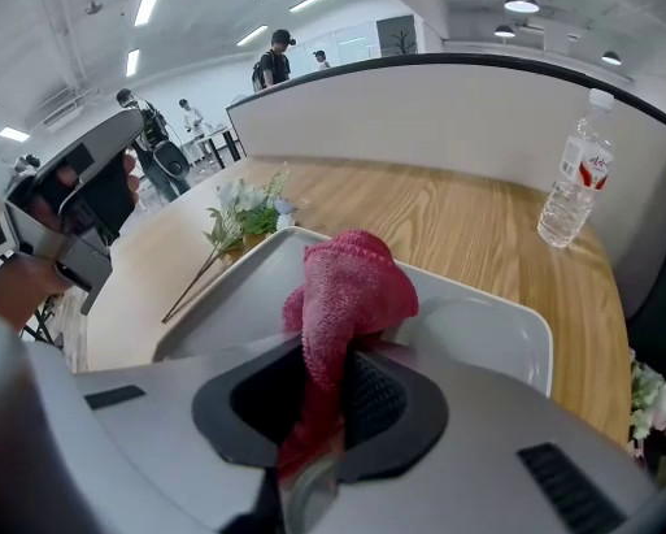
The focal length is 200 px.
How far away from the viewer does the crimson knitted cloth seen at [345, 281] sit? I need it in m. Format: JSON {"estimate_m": 0.101}
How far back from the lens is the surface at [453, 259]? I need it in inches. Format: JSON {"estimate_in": 9.9}
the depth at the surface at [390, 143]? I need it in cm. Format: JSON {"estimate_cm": 42.9}
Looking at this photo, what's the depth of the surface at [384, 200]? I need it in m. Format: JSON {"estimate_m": 0.365}
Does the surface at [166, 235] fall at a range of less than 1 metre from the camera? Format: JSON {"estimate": true}
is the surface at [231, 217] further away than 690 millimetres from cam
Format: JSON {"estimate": false}
